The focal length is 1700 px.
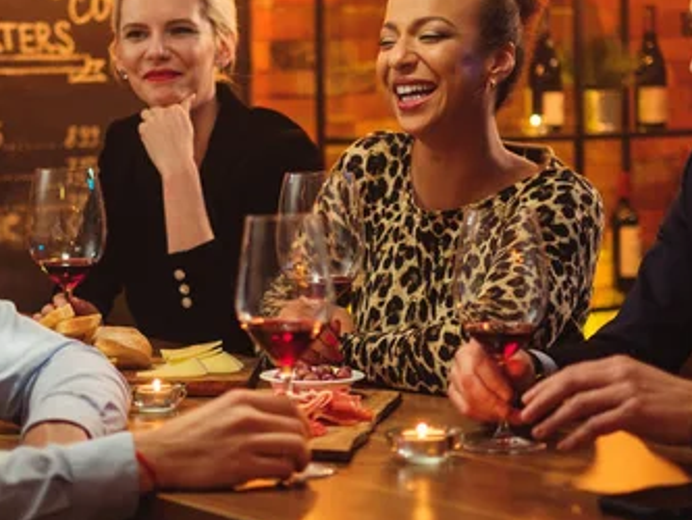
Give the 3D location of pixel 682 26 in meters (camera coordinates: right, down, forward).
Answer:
(1.25, -0.87, 6.33)

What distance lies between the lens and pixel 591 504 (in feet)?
5.54

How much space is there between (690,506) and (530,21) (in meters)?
1.66

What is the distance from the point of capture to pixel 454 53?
2864 mm

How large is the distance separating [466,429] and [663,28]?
445cm

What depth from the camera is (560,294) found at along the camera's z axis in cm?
257

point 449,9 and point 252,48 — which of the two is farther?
point 252,48

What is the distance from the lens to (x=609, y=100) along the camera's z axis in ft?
18.7

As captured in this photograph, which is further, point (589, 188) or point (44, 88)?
point (44, 88)

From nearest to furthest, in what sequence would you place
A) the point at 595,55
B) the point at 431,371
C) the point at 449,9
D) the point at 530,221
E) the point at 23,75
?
the point at 530,221
the point at 431,371
the point at 449,9
the point at 23,75
the point at 595,55

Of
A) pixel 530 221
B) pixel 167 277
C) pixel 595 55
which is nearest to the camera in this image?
pixel 530 221

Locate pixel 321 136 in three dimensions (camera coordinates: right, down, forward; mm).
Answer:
(-78, -388, 5333)

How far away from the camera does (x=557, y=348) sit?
7.43 feet

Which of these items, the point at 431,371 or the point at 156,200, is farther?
the point at 156,200

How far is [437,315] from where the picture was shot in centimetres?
276

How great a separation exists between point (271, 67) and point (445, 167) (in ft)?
8.14

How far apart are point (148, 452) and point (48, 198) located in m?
0.89

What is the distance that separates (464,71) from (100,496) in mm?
1333

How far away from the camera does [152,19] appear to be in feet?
12.0

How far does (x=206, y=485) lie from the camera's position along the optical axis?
5.84 feet

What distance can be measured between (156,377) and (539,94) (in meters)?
3.36

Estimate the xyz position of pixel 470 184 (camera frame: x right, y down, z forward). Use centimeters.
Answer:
(21, -13, 284)

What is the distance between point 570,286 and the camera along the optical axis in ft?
8.57
